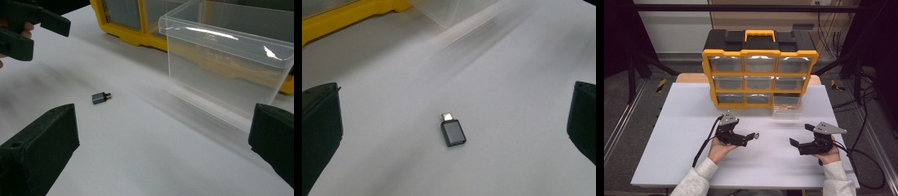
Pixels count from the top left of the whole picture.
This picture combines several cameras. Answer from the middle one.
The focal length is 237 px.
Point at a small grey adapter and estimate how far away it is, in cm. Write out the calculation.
Position in the image: (452, 132)
Opposite edges: (445, 113), (457, 144)
Size in pixels = sqrt((457 - 445)^2 + (144 - 113)^2) = 33 px
Real size ≈ 2.6 cm
Distance = focal length * real size / size in pixels = 237 * 2.6 / 33 = 18.7 cm
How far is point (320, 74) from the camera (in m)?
0.198
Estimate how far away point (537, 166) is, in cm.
17.6
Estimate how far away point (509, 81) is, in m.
0.232
